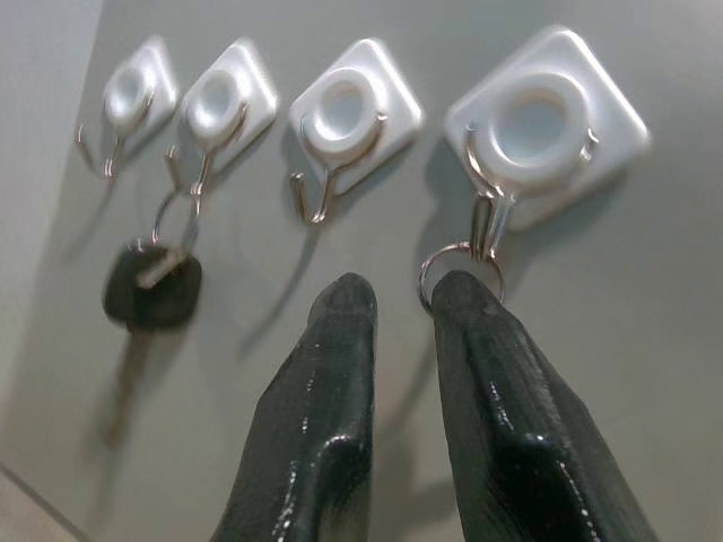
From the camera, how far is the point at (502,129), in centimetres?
About 12.4 centimetres from the camera.
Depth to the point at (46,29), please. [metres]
I'd estimate 0.261 metres.
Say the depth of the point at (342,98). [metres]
That's 0.150 metres.
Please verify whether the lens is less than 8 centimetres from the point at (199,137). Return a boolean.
false
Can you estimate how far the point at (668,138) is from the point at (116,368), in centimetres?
Close to 22.3 centimetres.
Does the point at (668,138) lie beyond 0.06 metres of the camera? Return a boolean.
true
